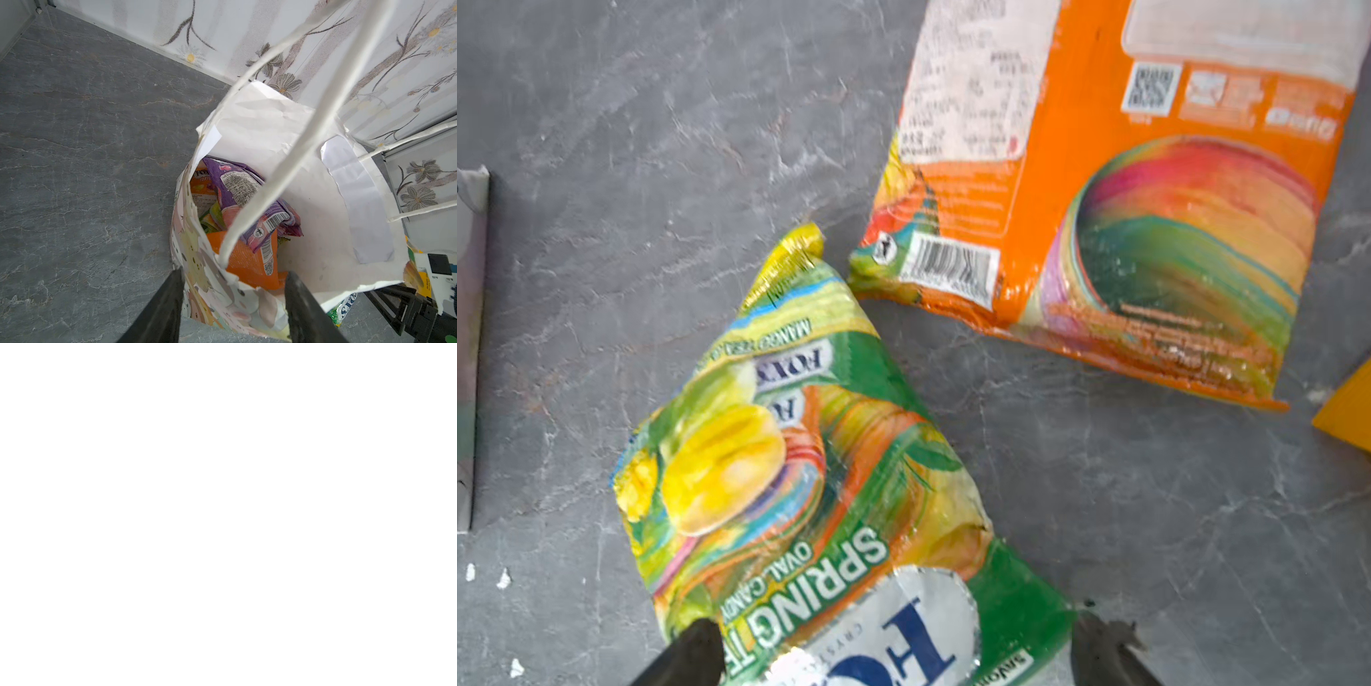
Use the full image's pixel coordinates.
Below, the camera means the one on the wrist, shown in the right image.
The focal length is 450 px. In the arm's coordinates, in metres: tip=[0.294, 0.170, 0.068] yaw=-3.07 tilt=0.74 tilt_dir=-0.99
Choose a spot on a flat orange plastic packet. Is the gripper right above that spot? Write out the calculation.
Flat orange plastic packet: at (1136, 209)
Where the gripper would land: (928, 607)
Error right in the picture ≈ 0.056 m
Error up in the picture ≈ 0.097 m
Picture right, in the arm's axes = (cos(yaw), sin(yaw)) = (cos(-3.07), sin(-3.07)) = (-0.997, -0.072)
Picture up, in the arm's axes = (-sin(yaw), cos(yaw)) = (0.072, -0.997)
Move = error right · picture right + error up · picture up = 0.056 · (-0.997, -0.072) + 0.097 · (0.072, -0.997) = (-0.049, -0.101) m
New position = tip + move = (0.294, 0.170) + (-0.049, -0.101) = (0.245, 0.069) m
Distance to move = √((-0.049)² + (-0.101)²) = 0.112 m
Lined up (within 0.02 m)? 0.112 ≥ 0.02, so no
